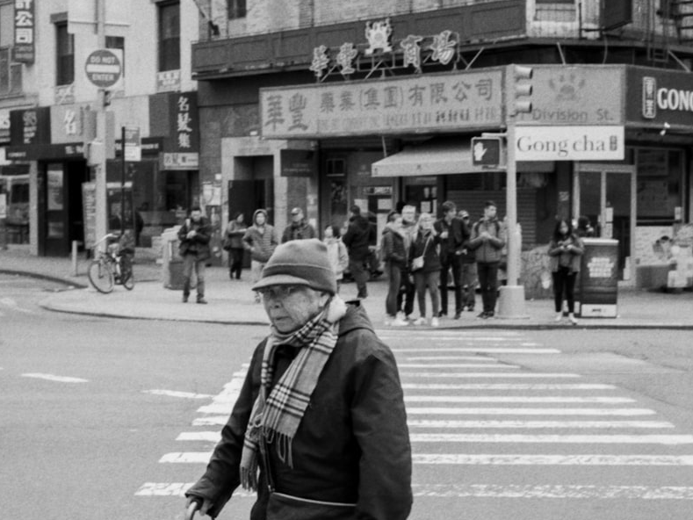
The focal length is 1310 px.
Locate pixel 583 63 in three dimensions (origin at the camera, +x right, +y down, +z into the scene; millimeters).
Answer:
(4892, -4050, 27072)

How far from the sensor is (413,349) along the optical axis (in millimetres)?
17325

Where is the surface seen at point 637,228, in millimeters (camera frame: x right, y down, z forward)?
(6305, -676, 28462)

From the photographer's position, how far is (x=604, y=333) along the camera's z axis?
19972 millimetres

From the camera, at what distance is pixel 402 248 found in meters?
20.5

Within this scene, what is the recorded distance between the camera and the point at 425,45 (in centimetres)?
2817

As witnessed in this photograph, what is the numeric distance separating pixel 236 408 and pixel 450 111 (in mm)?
22681

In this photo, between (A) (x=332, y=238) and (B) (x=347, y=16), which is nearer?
(A) (x=332, y=238)

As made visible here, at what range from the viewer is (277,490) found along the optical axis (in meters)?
4.50

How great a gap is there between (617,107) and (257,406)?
22.4m

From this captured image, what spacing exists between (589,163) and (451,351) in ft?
38.1

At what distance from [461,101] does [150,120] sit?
1286 cm

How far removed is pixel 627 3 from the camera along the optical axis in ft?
84.2

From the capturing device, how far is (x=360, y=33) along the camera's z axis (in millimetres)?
29669

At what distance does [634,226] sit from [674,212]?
4.86ft

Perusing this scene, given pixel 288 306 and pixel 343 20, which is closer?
pixel 288 306

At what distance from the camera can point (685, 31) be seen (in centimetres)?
2873

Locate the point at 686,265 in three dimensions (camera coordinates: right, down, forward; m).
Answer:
(7.21, 0.12, 27.83)

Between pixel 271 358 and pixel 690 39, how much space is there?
2556cm

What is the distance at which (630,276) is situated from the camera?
28.6m

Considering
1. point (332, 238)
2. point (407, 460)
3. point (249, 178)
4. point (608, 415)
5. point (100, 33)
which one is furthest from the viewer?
point (249, 178)

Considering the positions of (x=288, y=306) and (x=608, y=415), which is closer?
(x=288, y=306)

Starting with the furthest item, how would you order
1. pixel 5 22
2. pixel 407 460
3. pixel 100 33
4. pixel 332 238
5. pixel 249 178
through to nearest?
1. pixel 5 22
2. pixel 249 178
3. pixel 100 33
4. pixel 332 238
5. pixel 407 460
